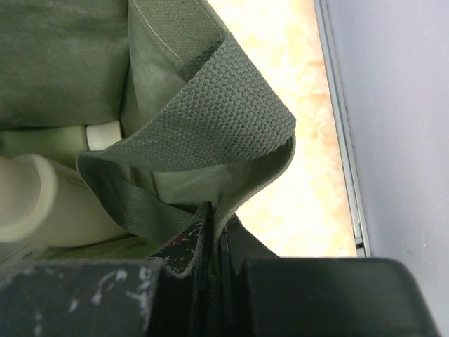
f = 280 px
> what sideways move puts the gripper in line with the cream bottle seen at 42,199 (meters)?
0.128 m left.
> Would the gripper still be short of the cream bottle seen at 42,199 after advancing 0.06 m in the direction it points? Write 1 for yes and 0 for no.
0
